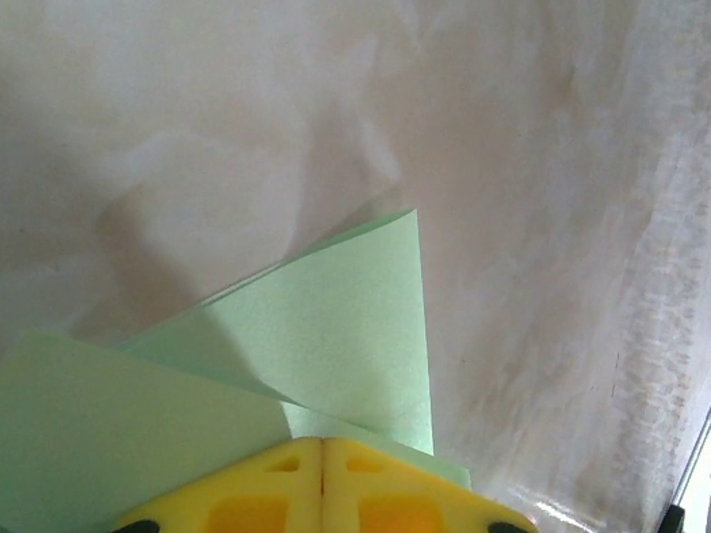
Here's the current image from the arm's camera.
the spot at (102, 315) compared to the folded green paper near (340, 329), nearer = the spot at (102, 315)
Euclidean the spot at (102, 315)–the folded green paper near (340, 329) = 44 millimeters
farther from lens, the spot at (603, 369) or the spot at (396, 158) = the spot at (603, 369)
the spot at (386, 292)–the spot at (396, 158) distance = 26 millimeters
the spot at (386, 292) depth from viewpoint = 105 millimeters
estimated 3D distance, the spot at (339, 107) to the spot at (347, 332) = 39 millimeters
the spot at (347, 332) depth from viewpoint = 98 millimeters
